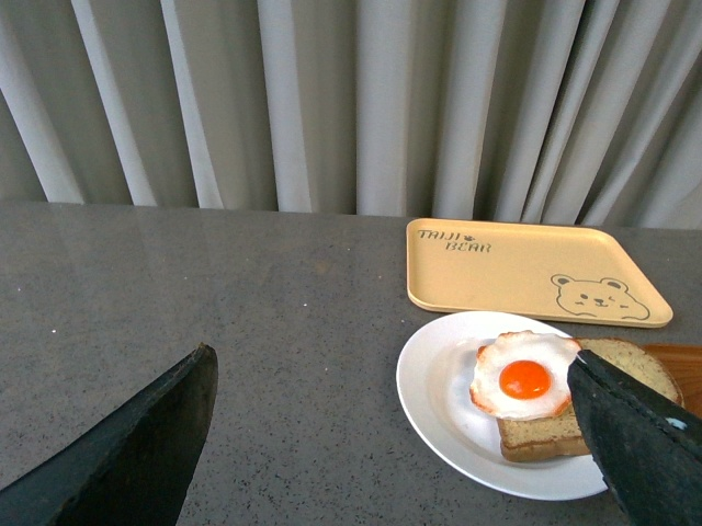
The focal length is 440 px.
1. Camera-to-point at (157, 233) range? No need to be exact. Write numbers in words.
Six hundred seventy-eight millimetres.
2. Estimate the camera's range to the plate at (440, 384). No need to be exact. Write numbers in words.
Four hundred five millimetres.
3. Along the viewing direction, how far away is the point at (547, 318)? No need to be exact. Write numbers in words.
Four hundred ninety-nine millimetres.
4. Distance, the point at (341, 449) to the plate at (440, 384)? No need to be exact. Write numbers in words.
One hundred eleven millimetres.
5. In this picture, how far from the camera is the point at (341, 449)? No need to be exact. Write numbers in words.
Three hundred fifty-five millimetres.
